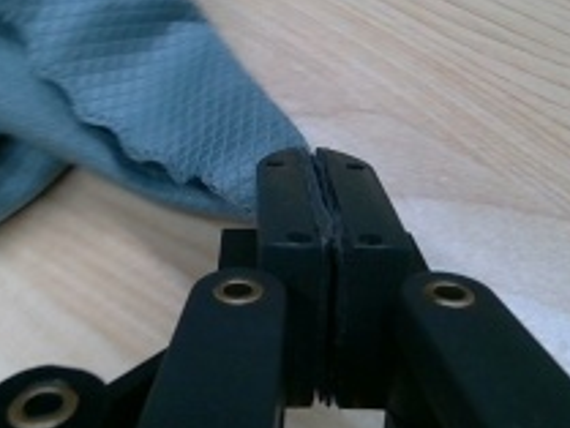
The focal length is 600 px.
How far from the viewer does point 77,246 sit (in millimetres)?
138

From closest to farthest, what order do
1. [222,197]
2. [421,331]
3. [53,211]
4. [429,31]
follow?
[421,331] → [222,197] → [53,211] → [429,31]

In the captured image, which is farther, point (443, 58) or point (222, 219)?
point (443, 58)

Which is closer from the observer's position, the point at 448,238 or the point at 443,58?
the point at 448,238

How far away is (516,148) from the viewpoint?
14.8cm

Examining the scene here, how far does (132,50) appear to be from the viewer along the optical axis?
12.0cm

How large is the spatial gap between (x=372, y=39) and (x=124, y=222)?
85 millimetres

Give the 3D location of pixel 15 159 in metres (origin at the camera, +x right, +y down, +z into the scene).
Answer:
(-0.063, -0.013, 0.136)

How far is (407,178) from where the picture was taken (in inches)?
5.71

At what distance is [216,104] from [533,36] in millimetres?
99

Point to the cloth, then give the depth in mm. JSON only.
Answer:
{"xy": [39, 17], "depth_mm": 115}

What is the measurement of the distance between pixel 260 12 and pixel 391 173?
0.064 metres

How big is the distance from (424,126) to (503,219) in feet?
0.100

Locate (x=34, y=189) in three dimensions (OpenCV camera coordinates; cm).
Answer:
(-6.1, -0.6, 14.1)

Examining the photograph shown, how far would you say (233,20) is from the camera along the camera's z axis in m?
0.169

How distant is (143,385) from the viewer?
66mm

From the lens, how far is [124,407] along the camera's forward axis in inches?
2.44

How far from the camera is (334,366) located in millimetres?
80
